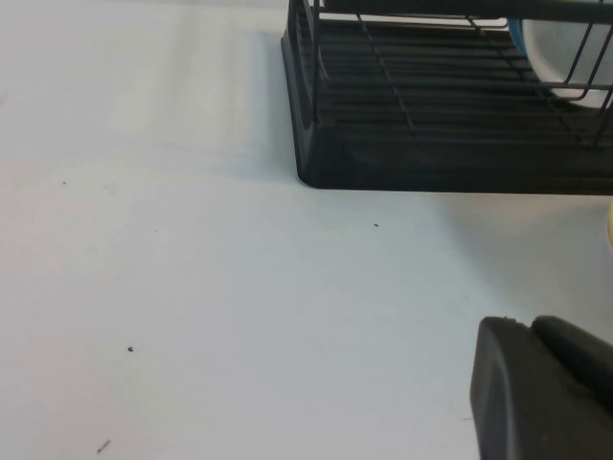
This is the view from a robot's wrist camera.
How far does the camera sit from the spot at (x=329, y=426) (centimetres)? I'd estimate 25.8cm.
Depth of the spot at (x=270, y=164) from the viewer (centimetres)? 41.1cm from the camera.
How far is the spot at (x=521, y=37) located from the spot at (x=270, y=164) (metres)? Around 0.233m, point to point.
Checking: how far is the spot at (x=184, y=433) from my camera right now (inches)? Somewhere near 10.0in.
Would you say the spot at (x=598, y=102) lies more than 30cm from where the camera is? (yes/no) Yes
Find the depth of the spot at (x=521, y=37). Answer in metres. Approximately 0.470m.
